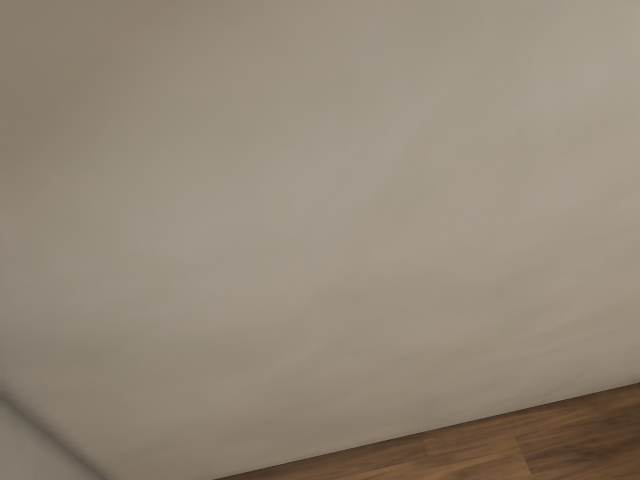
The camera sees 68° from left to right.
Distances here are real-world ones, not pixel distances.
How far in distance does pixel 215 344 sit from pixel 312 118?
464 mm

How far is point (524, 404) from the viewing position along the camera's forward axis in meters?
1.854

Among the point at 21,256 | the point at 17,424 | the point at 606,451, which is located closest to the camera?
the point at 21,256

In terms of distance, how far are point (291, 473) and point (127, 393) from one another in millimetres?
1033

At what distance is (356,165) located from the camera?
0.491m

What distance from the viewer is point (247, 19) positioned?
13.30 inches

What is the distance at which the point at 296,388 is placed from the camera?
3.408 feet

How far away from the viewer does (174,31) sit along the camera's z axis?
1.091 ft

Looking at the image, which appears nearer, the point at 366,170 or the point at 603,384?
the point at 366,170

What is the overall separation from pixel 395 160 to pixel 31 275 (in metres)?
0.411

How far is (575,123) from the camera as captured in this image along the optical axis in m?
0.518

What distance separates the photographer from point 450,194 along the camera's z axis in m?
0.573

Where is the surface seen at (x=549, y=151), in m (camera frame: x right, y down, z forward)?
(0.266, -0.102, 0.549)

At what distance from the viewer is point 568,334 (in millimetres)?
1192

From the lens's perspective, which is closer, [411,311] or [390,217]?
[390,217]

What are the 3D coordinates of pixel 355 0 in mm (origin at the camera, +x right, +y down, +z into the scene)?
(26, -174, 345)

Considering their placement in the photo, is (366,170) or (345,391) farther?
(345,391)

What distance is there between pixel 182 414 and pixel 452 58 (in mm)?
891

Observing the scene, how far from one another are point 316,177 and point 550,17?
25.0 centimetres

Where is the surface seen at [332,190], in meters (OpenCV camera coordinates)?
(0.014, -0.054, 0.515)

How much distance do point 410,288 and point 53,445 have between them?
760mm

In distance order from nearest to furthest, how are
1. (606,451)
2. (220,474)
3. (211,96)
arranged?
(211,96) → (220,474) → (606,451)

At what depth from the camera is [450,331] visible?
970 millimetres
